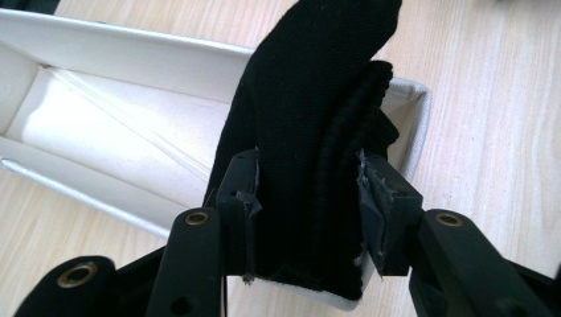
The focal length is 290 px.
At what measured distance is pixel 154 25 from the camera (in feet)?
1.040

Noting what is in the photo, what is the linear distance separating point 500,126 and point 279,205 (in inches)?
7.91

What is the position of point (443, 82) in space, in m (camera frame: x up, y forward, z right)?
(0.060, 0.224, 0.128)

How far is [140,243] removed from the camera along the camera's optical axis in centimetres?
25.5

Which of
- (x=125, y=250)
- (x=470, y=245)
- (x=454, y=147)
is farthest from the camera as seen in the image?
(x=125, y=250)

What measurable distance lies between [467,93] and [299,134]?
19.4 centimetres

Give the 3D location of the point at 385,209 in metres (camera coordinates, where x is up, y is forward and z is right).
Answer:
(-0.013, 0.076, 0.028)

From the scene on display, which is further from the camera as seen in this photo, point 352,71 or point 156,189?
point 156,189

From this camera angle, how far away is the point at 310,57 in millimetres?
86

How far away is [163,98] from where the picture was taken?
0.280m

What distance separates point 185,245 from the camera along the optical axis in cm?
6.2

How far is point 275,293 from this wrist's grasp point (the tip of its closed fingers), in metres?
0.140

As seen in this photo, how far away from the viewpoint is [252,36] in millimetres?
280

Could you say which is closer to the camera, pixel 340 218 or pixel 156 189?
pixel 340 218

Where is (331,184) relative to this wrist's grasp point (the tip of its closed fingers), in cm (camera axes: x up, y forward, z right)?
(-0.1, -2.4, 0.6)

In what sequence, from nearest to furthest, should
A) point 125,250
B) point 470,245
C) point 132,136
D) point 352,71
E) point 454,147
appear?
1. point 470,245
2. point 352,71
3. point 454,147
4. point 125,250
5. point 132,136

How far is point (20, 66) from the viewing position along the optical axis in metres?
0.314

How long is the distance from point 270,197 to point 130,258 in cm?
22.2

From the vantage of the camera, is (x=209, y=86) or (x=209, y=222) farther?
(x=209, y=86)

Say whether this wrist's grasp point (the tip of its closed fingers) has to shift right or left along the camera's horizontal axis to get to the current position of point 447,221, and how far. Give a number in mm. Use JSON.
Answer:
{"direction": "right", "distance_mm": 32}

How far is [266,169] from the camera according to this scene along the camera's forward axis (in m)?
0.092

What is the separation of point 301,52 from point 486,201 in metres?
0.185

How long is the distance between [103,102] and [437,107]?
31.6 cm

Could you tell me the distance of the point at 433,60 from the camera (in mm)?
231

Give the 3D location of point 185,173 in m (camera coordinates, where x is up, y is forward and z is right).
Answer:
(-0.013, 0.257, -0.085)

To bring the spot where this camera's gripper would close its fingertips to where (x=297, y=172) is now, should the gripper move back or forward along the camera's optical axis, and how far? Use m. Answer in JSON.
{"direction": "back", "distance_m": 0.025}

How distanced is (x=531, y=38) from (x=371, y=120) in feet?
0.715
